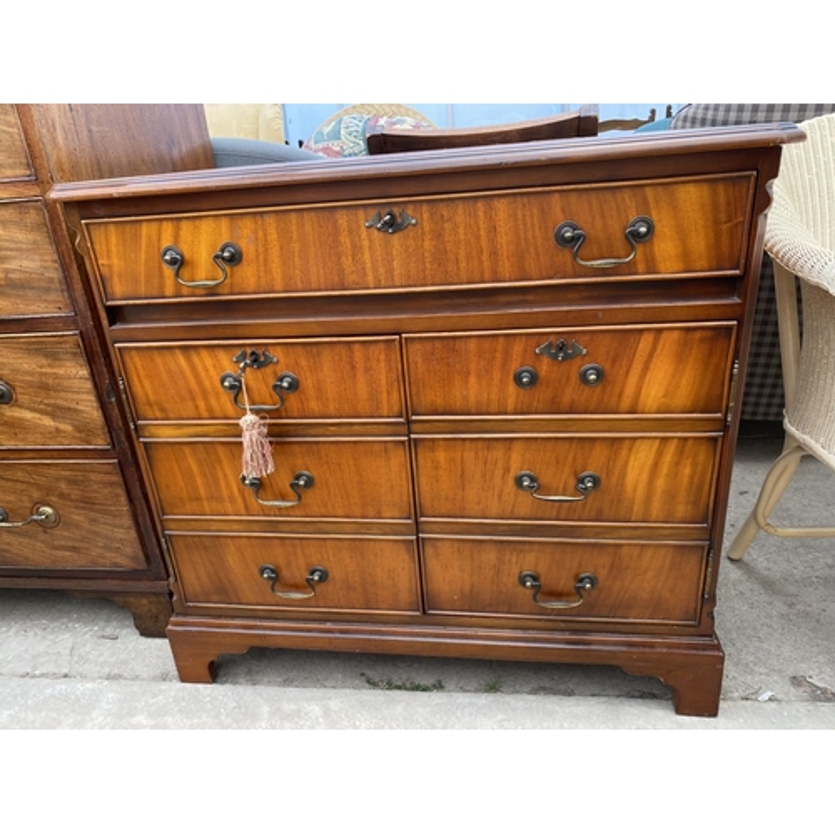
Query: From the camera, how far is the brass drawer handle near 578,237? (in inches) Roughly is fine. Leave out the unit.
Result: 39
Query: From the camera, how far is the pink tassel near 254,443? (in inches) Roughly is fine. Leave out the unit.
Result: 44
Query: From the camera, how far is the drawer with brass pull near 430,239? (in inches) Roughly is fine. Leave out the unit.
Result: 41
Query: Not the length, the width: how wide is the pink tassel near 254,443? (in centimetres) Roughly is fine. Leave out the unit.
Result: 3
